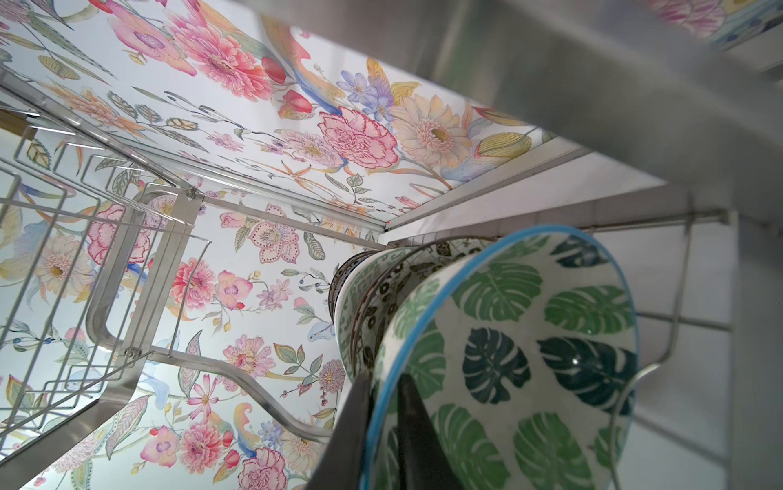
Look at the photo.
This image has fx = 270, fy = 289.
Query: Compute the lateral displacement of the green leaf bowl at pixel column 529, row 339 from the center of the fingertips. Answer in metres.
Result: 0.073 metres right
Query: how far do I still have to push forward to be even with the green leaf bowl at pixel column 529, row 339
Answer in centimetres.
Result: 3.9 centimetres
